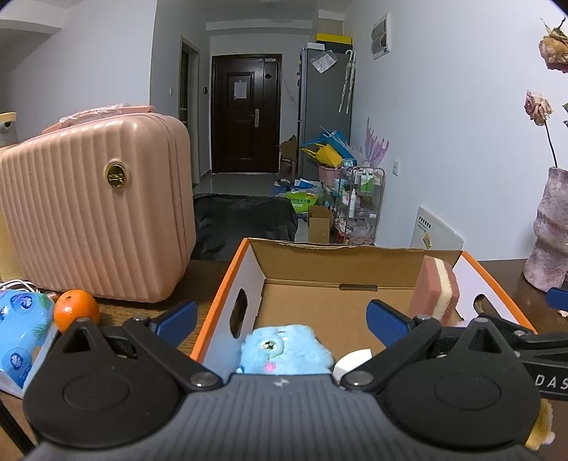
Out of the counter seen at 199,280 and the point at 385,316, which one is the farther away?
counter seen at 199,280
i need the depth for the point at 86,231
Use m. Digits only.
0.251
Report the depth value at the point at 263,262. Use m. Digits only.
0.368
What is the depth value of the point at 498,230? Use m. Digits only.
0.719
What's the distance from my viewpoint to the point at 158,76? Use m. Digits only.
2.089
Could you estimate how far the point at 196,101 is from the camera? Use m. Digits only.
3.386
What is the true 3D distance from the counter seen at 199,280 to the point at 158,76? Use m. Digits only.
2.638
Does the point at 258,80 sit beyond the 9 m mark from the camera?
No
